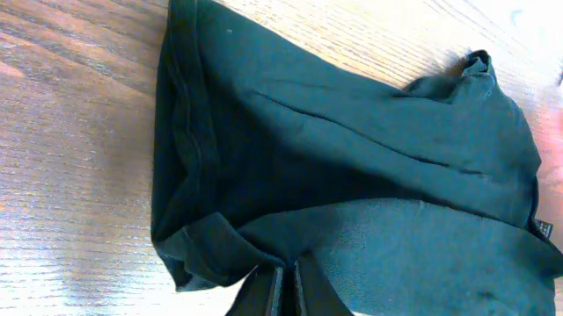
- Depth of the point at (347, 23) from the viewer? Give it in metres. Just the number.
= 0.27
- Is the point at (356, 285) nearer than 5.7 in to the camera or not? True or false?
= False.
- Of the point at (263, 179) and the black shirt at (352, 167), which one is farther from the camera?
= black shirt at (352, 167)
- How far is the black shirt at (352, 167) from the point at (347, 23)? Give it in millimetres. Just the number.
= 139
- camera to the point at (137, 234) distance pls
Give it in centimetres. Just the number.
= 17
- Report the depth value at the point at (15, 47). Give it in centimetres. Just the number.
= 15
